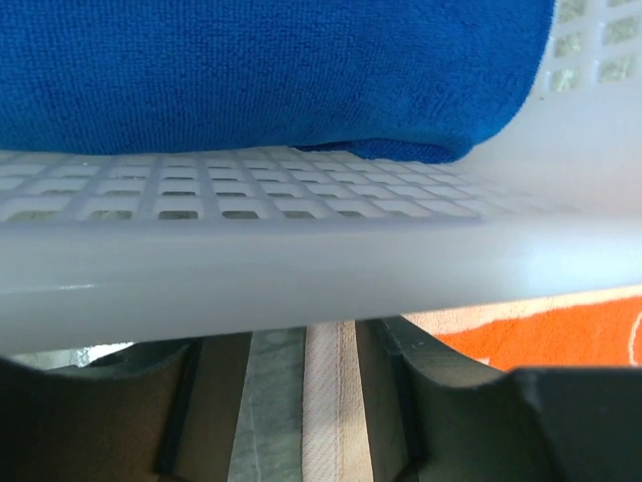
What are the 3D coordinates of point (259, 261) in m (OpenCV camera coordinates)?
(-0.011, 0.003, 0.069)

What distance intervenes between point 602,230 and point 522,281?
0.029m

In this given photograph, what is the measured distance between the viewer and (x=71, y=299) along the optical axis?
0.199 feet

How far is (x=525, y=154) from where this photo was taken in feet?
0.640

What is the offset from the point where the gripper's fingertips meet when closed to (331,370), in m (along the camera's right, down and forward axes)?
(0.011, 0.041, 0.032)

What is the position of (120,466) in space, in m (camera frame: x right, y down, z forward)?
(-0.030, 0.034, 0.059)

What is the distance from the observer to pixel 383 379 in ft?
0.271

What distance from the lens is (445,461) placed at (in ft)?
0.174

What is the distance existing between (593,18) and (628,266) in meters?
0.150

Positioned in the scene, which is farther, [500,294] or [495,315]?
[495,315]

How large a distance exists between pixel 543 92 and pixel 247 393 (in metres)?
0.199

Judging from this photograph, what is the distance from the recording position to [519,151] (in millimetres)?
194

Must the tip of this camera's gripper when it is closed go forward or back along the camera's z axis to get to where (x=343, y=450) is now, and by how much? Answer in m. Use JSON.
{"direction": "forward", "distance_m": 0.039}

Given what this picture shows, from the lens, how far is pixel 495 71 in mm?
115

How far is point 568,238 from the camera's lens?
0.303ft

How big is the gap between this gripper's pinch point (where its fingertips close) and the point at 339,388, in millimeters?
62

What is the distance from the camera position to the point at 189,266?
0.065 meters

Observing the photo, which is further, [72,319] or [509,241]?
[509,241]

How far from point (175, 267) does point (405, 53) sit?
82mm

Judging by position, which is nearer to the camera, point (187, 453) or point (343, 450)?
point (187, 453)

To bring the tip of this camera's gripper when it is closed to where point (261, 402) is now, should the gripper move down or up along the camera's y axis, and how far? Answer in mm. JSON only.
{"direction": "down", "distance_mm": 52}

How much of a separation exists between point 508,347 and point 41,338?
0.214 meters

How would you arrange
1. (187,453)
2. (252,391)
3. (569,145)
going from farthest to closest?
(569,145), (252,391), (187,453)

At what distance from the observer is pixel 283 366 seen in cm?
17.3

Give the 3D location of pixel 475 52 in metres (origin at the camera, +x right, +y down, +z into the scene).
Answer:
(0.044, -0.054, 0.110)

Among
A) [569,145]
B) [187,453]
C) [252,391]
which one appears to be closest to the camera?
[187,453]

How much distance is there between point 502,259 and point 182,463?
78 mm
